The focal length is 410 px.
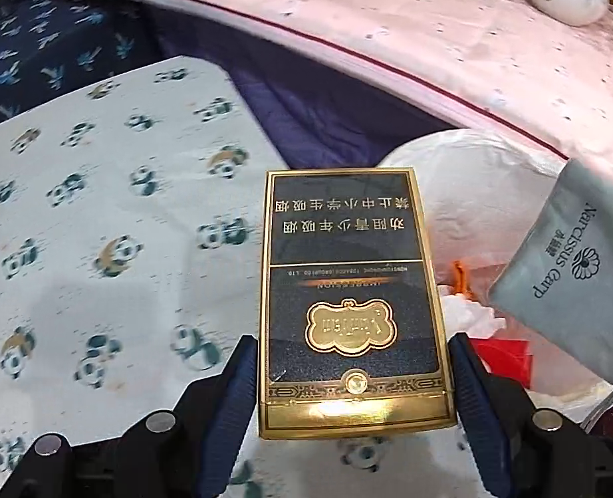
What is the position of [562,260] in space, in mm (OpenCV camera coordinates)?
(102, 6, 142)

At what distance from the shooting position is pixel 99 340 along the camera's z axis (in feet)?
0.760

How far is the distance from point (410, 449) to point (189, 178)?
0.246 meters

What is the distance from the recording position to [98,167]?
314mm

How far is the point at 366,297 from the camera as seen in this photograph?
0.120 metres

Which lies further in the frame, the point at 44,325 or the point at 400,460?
the point at 44,325

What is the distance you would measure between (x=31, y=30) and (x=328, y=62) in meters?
0.625

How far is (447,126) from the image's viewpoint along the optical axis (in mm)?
371

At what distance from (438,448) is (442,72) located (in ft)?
1.054

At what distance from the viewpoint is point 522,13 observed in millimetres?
502

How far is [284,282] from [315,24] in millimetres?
366

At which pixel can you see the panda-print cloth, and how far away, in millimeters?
(18, 302), 242 millimeters

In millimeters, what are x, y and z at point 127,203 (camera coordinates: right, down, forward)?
(-138, -33, 293)

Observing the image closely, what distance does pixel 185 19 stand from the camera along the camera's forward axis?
65.6 cm

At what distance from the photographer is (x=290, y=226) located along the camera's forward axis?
13.3 centimetres

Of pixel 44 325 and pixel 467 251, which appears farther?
pixel 467 251

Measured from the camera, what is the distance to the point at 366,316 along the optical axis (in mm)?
117
